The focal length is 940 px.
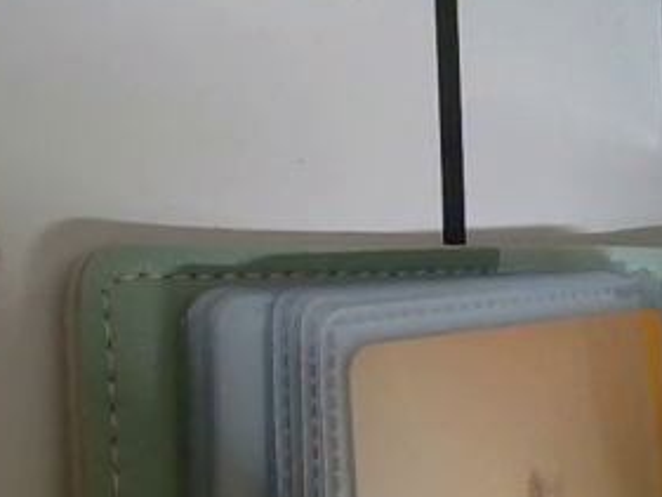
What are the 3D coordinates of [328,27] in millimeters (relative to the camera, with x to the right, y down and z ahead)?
(0, -26, 110)

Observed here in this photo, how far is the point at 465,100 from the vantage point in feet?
0.40

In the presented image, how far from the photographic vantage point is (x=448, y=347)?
0.10 metres

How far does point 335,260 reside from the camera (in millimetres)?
108

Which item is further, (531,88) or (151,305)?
(531,88)

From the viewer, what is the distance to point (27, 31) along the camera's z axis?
0.292 feet

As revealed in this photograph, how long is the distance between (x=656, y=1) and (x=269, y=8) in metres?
0.07

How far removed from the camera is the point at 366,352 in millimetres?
97

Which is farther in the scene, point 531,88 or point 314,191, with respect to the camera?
point 531,88

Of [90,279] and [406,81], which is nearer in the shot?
[90,279]

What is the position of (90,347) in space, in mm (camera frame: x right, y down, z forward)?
(-23, 9, 89)

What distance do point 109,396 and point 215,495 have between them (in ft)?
0.05

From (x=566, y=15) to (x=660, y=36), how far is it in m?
0.02

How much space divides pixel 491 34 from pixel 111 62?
0.178 ft

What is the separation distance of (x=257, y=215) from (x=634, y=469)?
0.06 metres

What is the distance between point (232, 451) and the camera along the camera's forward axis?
0.09 meters

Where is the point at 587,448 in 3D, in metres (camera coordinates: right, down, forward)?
(0.032, 0.025, 0.116)

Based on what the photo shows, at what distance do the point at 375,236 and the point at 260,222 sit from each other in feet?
0.05

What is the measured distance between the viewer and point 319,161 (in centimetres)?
10.8

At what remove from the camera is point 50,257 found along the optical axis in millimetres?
90

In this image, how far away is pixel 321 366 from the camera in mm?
95
